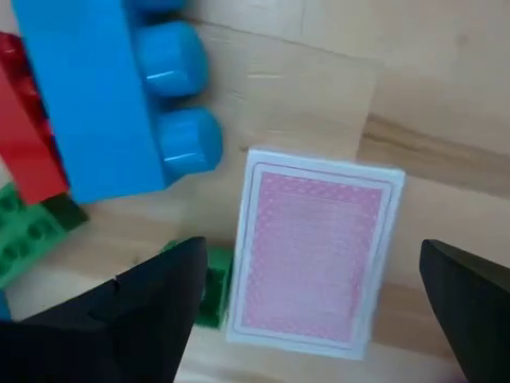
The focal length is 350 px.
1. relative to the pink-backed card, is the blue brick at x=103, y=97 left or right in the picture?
left
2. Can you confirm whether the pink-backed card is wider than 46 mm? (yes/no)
yes
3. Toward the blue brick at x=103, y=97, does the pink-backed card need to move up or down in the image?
up
